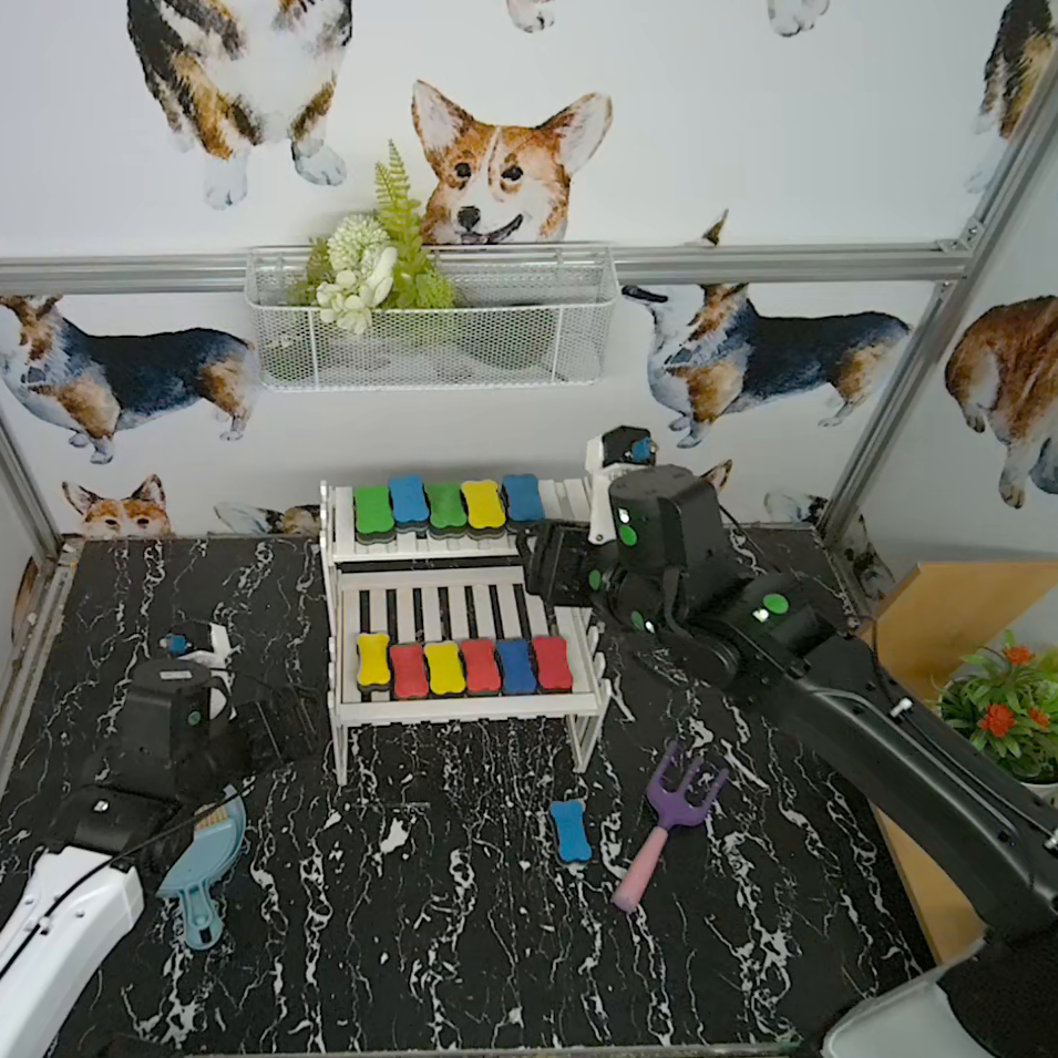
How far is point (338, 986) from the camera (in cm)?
83.6
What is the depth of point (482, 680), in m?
0.891
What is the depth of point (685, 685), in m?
1.068
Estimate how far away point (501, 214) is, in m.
0.928
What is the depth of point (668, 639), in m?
0.559
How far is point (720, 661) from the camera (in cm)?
51.6
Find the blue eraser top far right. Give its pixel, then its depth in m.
(573, 844), 0.920 m
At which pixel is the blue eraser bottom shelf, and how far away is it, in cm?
(517, 676), 89.6 cm
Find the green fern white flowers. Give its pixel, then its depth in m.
(360, 260), 0.815 m
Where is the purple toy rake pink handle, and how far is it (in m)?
(688, 802), 0.959 m
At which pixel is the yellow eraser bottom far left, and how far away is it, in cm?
(372, 648), 92.3 cm
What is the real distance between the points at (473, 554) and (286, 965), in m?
0.463
